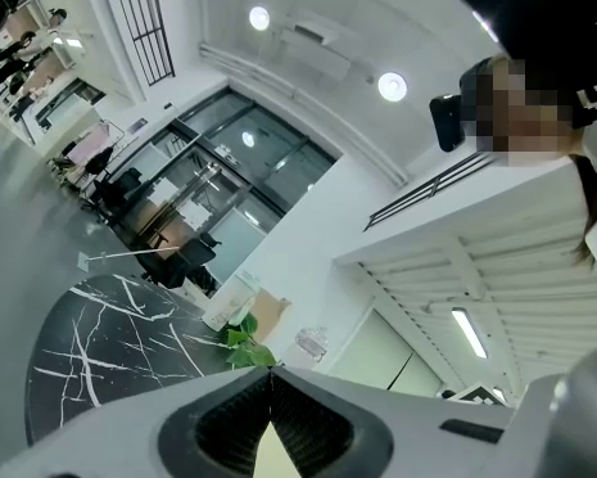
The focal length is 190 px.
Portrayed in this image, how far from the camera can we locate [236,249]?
3360 mm

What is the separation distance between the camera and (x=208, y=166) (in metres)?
3.677

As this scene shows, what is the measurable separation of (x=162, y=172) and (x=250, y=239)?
2.341 m

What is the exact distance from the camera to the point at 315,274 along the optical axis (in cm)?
333.6

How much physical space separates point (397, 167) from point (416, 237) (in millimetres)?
2529

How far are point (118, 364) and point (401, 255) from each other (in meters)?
3.036

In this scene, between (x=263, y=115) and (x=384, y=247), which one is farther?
(x=263, y=115)

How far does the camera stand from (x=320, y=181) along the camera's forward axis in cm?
385.5

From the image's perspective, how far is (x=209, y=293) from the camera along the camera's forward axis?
2788 millimetres

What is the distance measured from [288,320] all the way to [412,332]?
2.734 metres

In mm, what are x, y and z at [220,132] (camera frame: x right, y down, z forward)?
(-1653, -2424, 3943)

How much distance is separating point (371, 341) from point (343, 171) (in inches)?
135.45

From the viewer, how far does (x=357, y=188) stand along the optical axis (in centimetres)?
404.6

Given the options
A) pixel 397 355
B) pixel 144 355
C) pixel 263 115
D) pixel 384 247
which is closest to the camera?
pixel 144 355

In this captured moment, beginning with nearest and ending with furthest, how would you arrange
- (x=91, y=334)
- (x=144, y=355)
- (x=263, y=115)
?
(x=91, y=334), (x=144, y=355), (x=263, y=115)

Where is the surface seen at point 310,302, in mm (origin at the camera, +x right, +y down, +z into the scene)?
(213, 1069, 3177)

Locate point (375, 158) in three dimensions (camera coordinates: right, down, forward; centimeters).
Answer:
(165.2, -173.0, 406.1)

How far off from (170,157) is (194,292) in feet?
9.894

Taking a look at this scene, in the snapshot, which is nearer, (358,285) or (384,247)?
(384,247)

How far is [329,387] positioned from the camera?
0.072 metres

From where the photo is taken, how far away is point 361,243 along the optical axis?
3000 millimetres

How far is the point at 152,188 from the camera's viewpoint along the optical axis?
10.567 ft

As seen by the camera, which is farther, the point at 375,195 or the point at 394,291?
the point at 375,195
